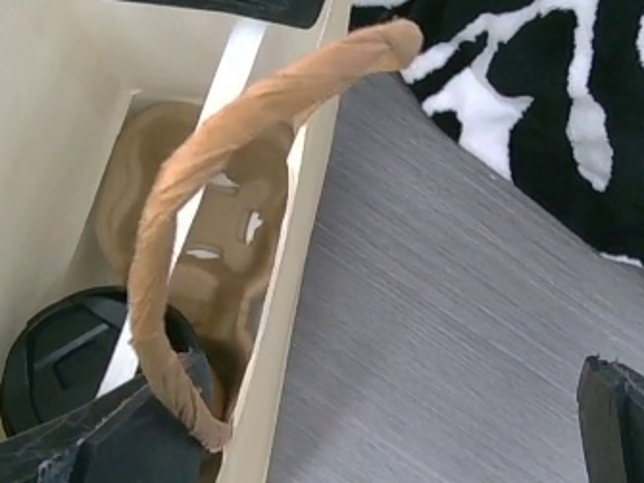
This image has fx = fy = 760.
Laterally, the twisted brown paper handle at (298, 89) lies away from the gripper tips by 0.011 metres left.
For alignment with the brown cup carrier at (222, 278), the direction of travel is left.
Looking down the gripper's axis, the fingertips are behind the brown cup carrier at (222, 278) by 0.177 metres.
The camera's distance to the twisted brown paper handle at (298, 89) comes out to 0.093 metres.
